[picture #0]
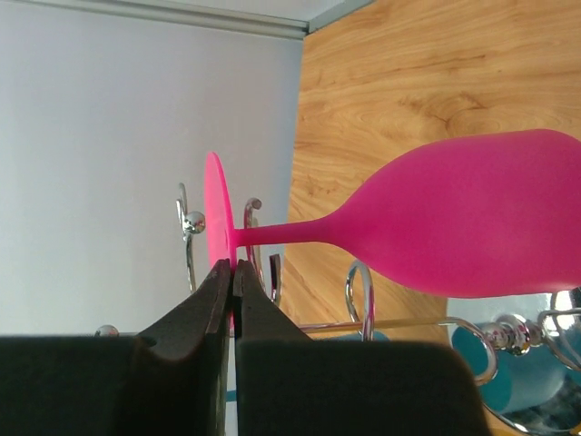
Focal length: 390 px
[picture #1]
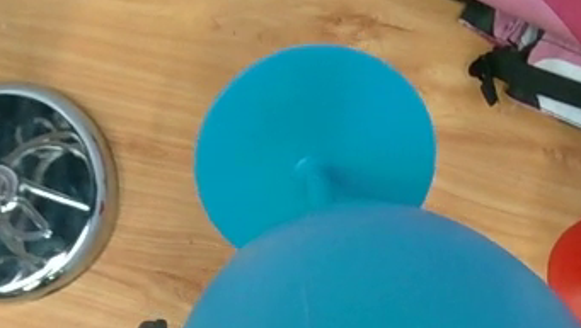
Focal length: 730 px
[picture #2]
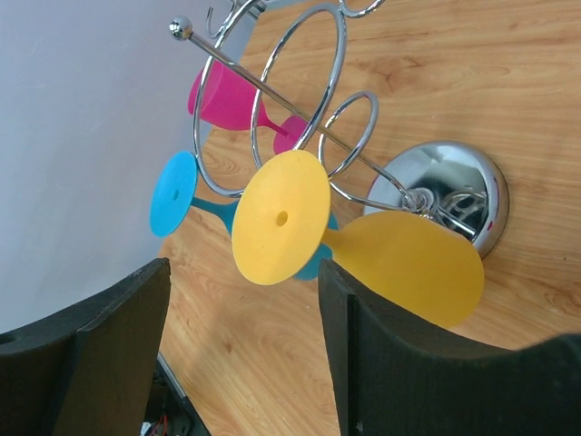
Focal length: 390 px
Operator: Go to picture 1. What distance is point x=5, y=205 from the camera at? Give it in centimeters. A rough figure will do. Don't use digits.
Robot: Forty-five centimetres.
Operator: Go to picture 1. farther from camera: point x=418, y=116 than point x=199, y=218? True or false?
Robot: False.
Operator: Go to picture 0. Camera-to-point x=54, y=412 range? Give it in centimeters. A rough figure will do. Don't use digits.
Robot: Three centimetres.
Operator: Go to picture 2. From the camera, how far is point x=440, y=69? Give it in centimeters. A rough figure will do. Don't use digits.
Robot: Forty-six centimetres.
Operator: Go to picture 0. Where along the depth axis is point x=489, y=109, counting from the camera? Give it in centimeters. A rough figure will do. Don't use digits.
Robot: Thirty-five centimetres.
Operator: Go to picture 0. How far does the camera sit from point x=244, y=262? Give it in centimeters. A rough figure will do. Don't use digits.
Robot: Thirteen centimetres.
